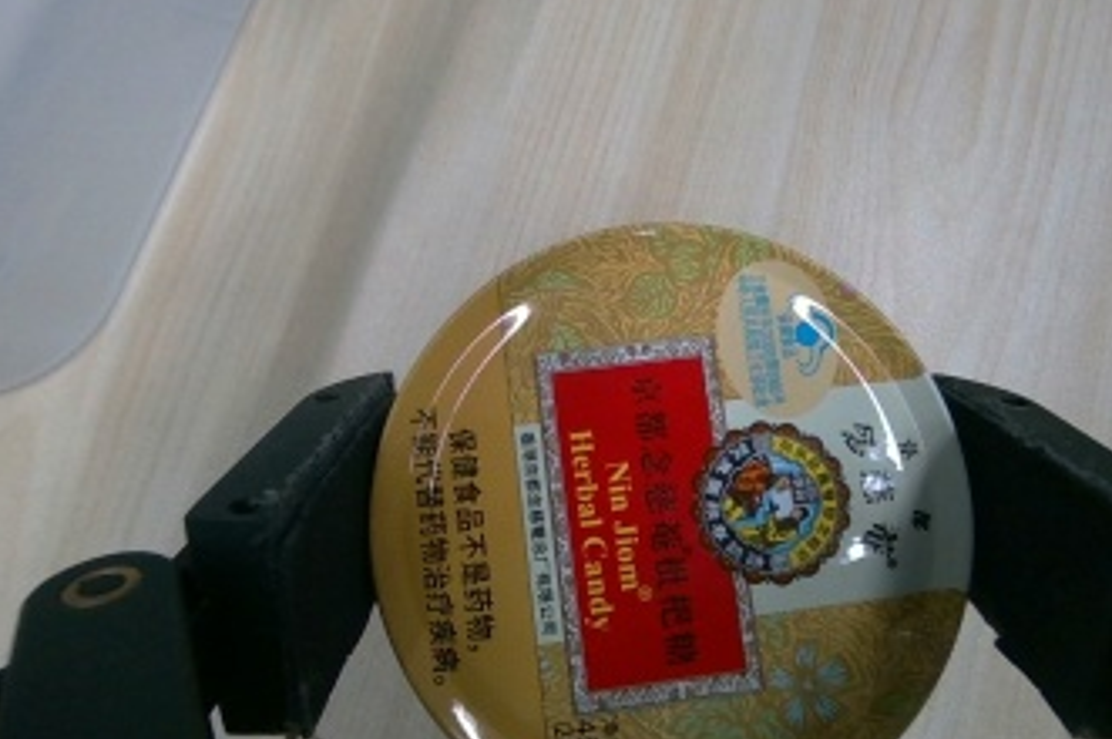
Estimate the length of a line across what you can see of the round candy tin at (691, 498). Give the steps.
True span ≈ 6.6 cm
Opposite edges: (377, 498), (965, 498)
Span in the image = 965 - 377 = 588 px
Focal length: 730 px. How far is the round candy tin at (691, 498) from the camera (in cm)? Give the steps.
Distance from the camera = focal length * true span / span in the image = 730 * 6.6 / 588 = 8.2 cm
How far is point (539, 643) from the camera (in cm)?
7.9
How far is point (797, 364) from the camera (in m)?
0.082
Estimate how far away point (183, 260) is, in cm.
15.0
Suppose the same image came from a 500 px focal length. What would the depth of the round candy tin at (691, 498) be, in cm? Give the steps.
Distance from the camera = focal length * true span / span in the image = 500 * 6.6 / 588 = 5.6 cm
